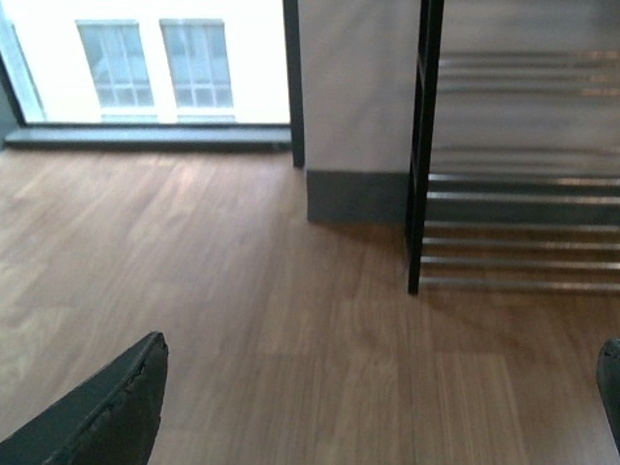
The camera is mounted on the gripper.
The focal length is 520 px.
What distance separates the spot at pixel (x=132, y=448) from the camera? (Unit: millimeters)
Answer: 86 millimeters
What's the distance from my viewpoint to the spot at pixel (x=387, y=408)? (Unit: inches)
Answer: 27.8 inches
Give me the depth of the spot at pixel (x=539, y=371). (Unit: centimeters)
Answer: 74.2 centimeters
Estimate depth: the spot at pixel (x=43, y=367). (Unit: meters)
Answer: 0.806 meters
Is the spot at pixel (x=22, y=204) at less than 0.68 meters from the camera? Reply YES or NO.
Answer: NO
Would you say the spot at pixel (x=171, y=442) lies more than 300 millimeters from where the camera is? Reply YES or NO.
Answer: YES
